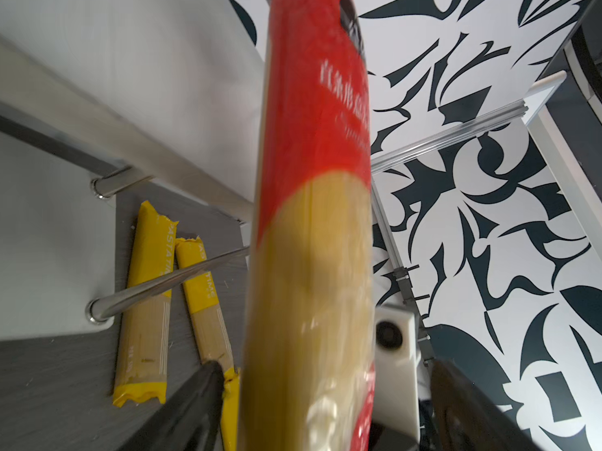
Operator: Okay, how far behind the spot at pixel column 468, row 445 does the spot at pixel column 114, row 183 sit?
a. 12.9 inches
b. 41.7 inches
c. 7.2 inches
d. 23.2 inches
Robot: a.
Operator: checking depth order, the spot at pixel column 63, row 213 or the spot at pixel column 458, row 82 nearer the camera?
a. the spot at pixel column 63, row 213
b. the spot at pixel column 458, row 82
Robot: a.
Operator: What's the z-distance of the spot at pixel column 391, row 279 from the camera?
a. 66.8 inches
b. 31.2 inches
c. 14.6 inches
d. 6.8 inches
Robot: b.
Operator: distance camera the spot at pixel column 341, row 79
a. 4.0 inches
b. 2.0 inches
c. 1.0 inches
d. 0.5 inches
Robot: a.
